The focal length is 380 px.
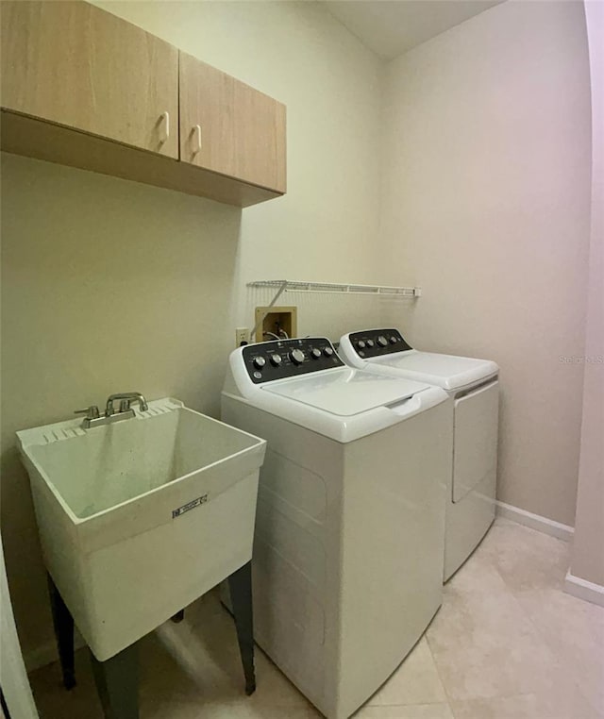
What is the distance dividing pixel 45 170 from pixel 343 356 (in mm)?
1418

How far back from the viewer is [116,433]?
133 cm

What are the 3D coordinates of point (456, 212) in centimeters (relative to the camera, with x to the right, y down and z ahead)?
(92, -88, 226)

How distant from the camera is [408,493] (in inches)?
48.6

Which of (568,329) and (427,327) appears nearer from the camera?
(568,329)

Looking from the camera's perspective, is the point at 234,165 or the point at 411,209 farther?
the point at 411,209

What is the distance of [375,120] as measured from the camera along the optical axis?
251 centimetres

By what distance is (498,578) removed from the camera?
1.72m

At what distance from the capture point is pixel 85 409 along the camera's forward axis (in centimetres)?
132

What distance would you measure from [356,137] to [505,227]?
1.07m

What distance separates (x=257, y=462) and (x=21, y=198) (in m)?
1.10

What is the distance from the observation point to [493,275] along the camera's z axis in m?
2.14

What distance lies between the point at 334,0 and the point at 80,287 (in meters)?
2.04

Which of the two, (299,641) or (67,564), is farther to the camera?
(299,641)

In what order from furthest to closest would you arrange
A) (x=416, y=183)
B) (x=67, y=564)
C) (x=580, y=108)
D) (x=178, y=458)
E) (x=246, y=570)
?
(x=416, y=183), (x=580, y=108), (x=178, y=458), (x=246, y=570), (x=67, y=564)

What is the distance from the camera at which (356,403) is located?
1168 millimetres

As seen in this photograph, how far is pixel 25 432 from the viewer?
3.96 feet

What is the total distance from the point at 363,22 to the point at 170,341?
2.15 metres

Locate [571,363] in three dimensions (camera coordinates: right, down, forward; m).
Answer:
(1.37, 0.02, 1.92)

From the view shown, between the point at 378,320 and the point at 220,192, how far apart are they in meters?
1.50

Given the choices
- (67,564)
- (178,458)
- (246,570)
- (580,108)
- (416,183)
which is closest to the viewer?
(67,564)

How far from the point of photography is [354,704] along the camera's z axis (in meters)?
1.14

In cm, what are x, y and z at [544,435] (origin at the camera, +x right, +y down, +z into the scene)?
(131, 41, 204)
